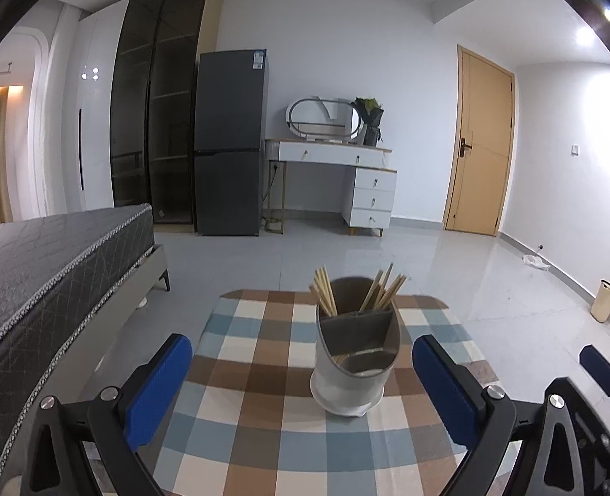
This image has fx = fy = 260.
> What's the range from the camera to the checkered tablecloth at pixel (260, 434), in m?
around 0.285 m
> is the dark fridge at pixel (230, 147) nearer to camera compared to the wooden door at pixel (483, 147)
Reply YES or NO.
YES
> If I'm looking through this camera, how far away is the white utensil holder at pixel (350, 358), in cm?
around 29.7 cm
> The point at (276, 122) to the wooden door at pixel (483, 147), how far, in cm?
around 224.5 cm
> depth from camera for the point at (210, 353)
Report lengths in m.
around 0.421 m
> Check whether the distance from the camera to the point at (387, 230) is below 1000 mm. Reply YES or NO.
NO
